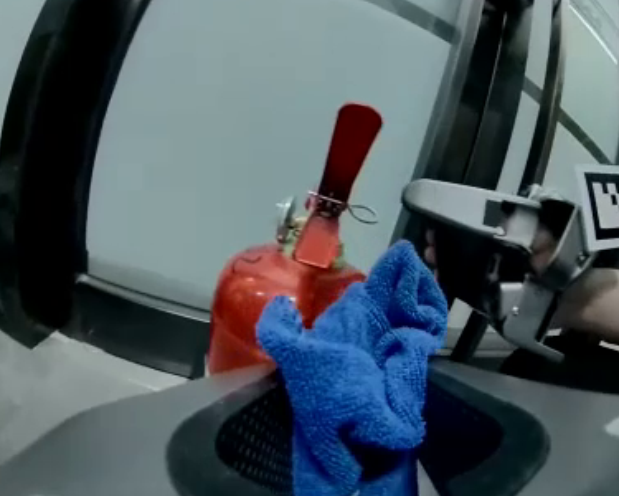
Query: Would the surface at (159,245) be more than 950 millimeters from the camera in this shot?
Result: Nope
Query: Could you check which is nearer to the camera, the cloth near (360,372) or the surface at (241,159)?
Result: The cloth near (360,372) is nearer.
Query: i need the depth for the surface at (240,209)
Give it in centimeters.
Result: Close to 44.3 centimeters.
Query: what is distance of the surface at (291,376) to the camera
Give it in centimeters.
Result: Somewhere near 9.4 centimeters.
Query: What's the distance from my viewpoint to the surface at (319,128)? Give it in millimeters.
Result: About 413 millimeters.
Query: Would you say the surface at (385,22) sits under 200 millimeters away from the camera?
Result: Nope
